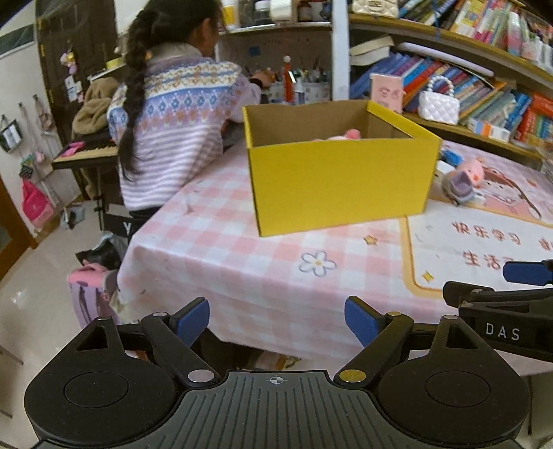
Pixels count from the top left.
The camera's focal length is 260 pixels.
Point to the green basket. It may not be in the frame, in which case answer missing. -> missing
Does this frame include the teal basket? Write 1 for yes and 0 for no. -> 0
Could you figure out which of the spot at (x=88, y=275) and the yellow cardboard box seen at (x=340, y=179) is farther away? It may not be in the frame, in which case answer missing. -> The spot at (x=88, y=275).
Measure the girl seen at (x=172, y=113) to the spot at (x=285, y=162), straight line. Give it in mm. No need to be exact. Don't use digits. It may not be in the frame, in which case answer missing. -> Two hundred eighty-three millimetres.
